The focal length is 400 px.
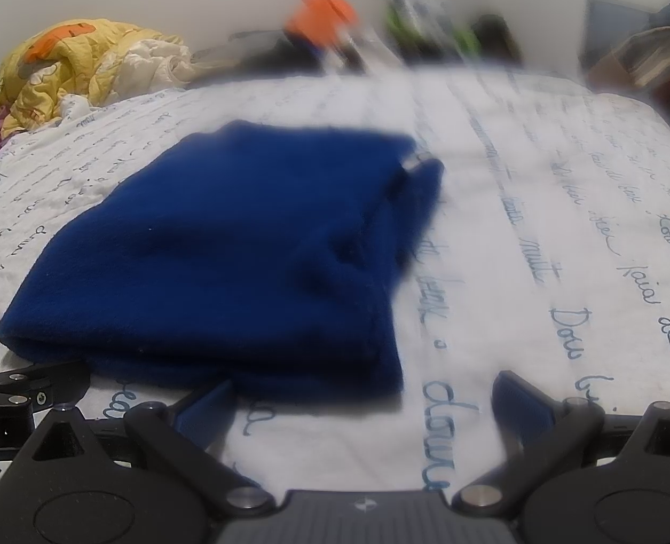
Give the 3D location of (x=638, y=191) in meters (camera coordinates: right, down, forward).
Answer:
(0.267, -0.076, 0.274)

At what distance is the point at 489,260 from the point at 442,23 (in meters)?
2.642

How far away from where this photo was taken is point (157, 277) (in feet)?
0.542

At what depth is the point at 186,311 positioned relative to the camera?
14.8 cm

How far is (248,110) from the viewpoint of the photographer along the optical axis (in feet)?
1.746

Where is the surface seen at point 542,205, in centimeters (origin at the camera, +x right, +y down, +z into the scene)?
(14.4, -4.8, 25.1)

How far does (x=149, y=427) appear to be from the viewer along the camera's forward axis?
0.073 m

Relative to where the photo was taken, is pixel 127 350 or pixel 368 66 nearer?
pixel 127 350

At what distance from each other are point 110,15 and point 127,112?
67.23 inches

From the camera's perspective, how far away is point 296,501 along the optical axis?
0.055 m

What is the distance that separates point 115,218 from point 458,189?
226 millimetres

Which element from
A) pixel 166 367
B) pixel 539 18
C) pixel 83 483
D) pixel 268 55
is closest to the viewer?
pixel 83 483

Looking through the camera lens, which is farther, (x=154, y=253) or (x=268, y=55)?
(x=268, y=55)

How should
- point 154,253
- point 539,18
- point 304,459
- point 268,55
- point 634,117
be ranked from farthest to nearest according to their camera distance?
point 539,18 > point 268,55 > point 634,117 > point 154,253 > point 304,459

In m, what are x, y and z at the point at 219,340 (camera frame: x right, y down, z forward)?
(-0.041, 0.024, 0.134)

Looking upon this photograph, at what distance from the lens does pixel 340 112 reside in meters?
0.487

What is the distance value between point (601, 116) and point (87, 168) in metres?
0.752

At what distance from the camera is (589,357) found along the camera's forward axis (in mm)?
138

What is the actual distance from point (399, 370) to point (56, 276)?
0.172 meters

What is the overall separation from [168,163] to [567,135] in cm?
43.0

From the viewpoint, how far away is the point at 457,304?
0.174m

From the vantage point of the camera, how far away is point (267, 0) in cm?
192.6

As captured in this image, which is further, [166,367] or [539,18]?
[539,18]
